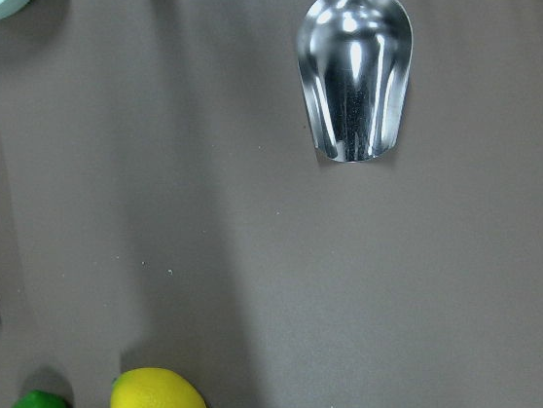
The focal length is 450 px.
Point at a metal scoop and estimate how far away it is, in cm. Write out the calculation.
Position in the image: (354, 37)
Opposite edges: (298, 52), (411, 52)
Apparent span = 411 - 298 = 113 px
Real span ≈ 9.4 cm
Depth = focal length × real span / apparent span = 450 × 9.4 / 113 = 37.4 cm
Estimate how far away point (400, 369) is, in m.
0.404
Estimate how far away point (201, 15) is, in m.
0.424
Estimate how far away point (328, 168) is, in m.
0.414
